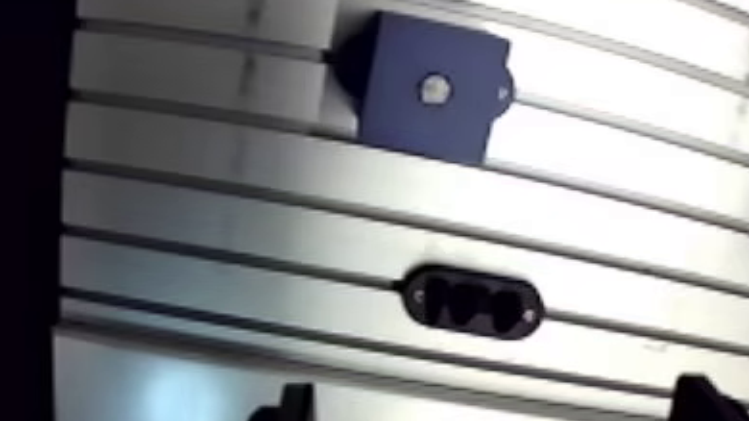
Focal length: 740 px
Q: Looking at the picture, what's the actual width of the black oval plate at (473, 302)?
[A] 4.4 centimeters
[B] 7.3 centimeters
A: A
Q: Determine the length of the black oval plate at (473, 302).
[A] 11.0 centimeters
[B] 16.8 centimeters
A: A
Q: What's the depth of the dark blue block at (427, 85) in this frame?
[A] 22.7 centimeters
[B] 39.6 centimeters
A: B
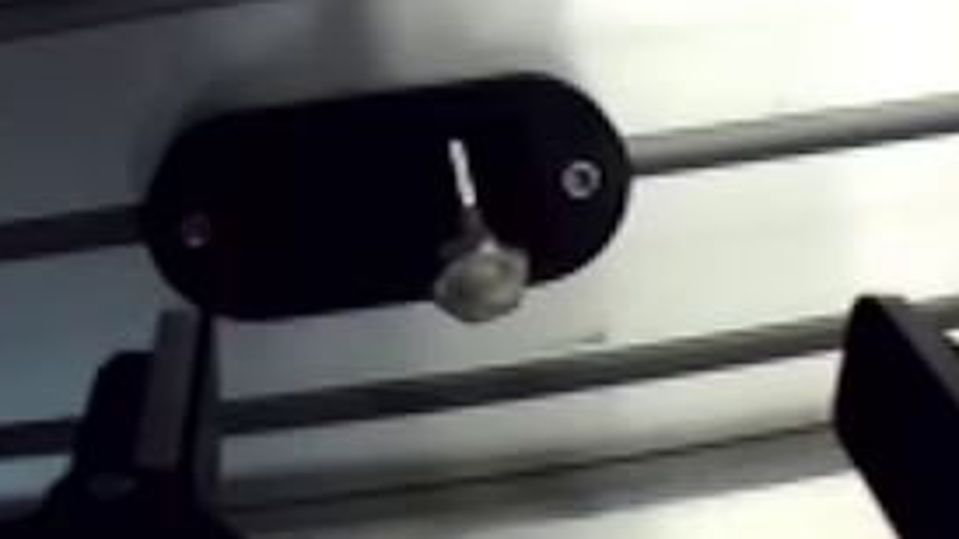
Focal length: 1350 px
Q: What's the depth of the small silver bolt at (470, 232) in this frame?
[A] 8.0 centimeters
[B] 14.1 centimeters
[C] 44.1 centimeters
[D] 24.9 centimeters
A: D
